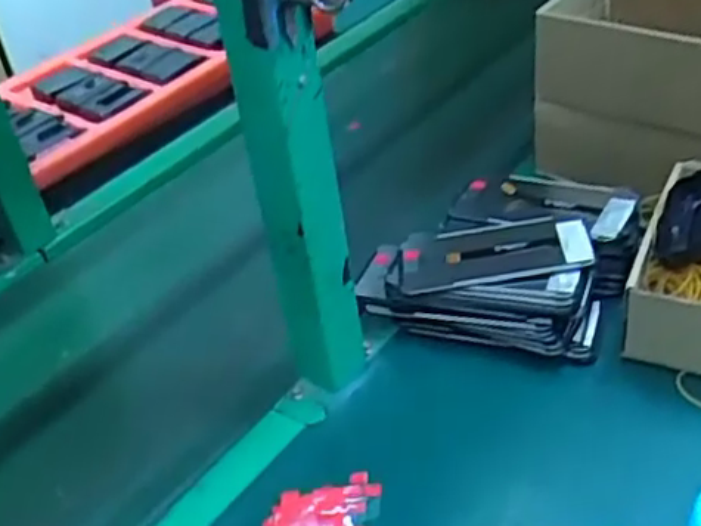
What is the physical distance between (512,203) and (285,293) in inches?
9.91

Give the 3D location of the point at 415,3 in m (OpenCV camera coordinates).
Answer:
(0.103, -0.410, 1.402)

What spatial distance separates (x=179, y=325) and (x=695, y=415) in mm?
438

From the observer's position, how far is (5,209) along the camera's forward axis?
2.992 feet

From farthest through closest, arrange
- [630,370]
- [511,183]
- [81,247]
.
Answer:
[81,247]
[511,183]
[630,370]

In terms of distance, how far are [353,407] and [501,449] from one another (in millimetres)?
119

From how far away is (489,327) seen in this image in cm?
71.0

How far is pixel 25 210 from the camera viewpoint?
2.989 feet

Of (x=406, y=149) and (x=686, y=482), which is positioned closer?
(x=686, y=482)

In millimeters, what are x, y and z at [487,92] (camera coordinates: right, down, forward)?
(173, -215, 1113)

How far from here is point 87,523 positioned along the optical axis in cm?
65.0

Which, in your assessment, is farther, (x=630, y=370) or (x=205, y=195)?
(x=205, y=195)

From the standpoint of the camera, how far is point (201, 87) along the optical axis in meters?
1.127

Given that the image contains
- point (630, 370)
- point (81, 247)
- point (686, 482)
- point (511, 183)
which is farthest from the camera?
point (81, 247)

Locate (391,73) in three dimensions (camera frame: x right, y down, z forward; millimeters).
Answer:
(61, -282, 1316)

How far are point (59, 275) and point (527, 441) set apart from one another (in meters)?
0.539

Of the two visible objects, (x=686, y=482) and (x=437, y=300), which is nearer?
(x=686, y=482)

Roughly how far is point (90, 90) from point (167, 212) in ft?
0.646

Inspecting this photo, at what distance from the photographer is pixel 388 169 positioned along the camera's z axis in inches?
40.69

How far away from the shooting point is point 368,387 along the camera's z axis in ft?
2.309

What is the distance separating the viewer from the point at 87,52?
3.857 ft

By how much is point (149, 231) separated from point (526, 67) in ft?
1.673

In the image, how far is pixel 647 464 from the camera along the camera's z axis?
0.627 metres
